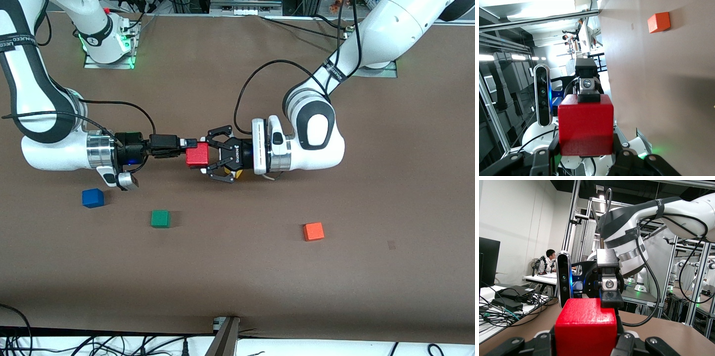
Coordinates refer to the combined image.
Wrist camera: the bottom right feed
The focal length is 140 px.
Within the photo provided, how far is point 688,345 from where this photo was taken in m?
0.86

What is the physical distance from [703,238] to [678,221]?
0.366 feet

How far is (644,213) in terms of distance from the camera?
0.35 m

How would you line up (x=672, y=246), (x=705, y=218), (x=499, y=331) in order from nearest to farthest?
(x=705, y=218) → (x=499, y=331) → (x=672, y=246)

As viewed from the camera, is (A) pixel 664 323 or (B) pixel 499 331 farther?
(A) pixel 664 323

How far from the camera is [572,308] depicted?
0.449ft

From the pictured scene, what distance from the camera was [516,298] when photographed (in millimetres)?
992

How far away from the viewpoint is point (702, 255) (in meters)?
1.24

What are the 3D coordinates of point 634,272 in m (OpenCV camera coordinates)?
(0.088, 0.006, 0.349)

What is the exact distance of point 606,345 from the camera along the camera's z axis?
0.379 ft

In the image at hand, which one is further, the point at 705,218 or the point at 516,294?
the point at 516,294

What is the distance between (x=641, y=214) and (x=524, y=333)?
2.366 ft

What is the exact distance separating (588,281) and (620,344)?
0.442 ft

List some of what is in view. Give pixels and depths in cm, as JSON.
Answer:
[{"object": "red block", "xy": [586, 327], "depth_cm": 11.4}]

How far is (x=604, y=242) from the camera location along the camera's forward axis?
344 millimetres

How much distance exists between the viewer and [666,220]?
38.9 cm

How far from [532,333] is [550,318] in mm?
189

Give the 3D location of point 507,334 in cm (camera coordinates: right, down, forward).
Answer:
(-41.6, 30.0, 65.0)
